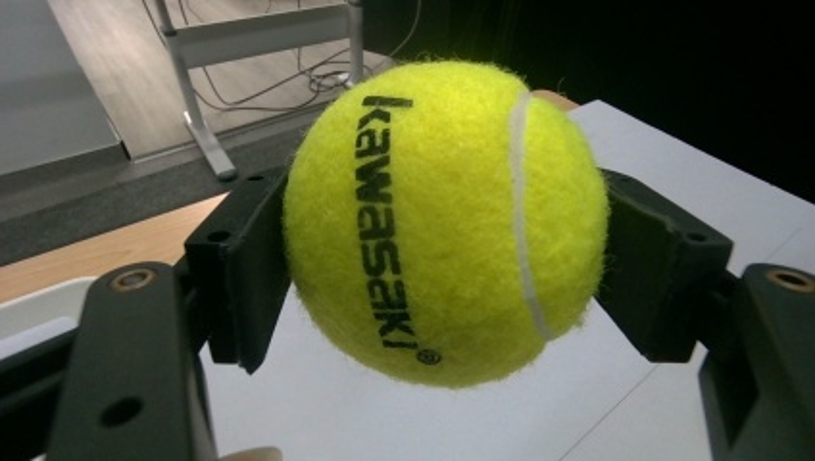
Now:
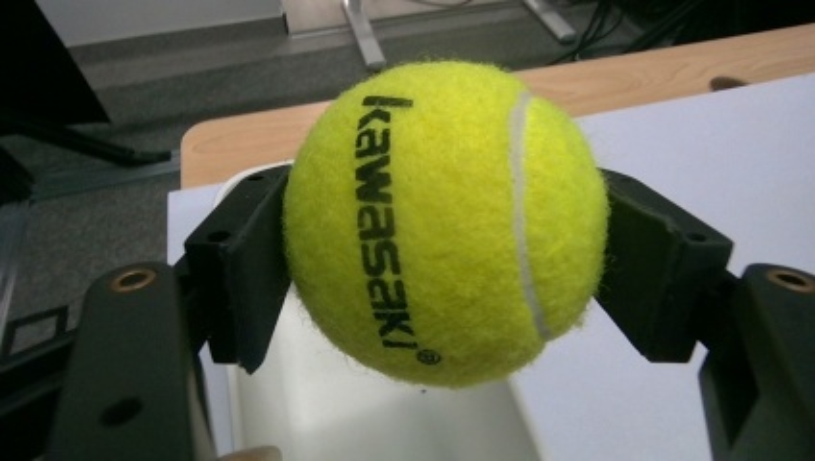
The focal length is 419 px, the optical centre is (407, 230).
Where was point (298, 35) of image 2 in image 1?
[142, 159]
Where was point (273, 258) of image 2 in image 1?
on the gripper
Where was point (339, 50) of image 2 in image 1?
[187, 166]
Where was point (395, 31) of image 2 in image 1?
[241, 140]
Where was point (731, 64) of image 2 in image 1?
hidden
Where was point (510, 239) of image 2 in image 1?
moved
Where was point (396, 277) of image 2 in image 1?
moved
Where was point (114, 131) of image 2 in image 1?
out of view
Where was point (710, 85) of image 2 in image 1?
hidden
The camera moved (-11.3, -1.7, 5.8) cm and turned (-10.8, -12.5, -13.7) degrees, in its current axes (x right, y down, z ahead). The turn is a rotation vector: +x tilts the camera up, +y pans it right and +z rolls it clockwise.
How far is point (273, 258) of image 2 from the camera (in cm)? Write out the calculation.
Same point in image 1: it moves with the camera, so can't triangulate
Depth ≈ 9.3 cm
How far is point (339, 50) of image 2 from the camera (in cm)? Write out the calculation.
Same point in image 1: (187, 166)
Lens distortion: small
Without the rotation = (187, 166) rotated by (10.8, 12.5, 13.7) degrees = (313, 52)
Disparity in x = 313 - 339 = -26 px
Pixels from centre = 313 - 407 = -94 px
Depth = (focal length · move right - pixels from centre · move ahead) / disparity = (419 · (-11.3) - (-94) · 5.8) / (-26) = (-4734.7 - (-545.2)) / (-26) = -4189.5 / (-26) = 161.1 cm
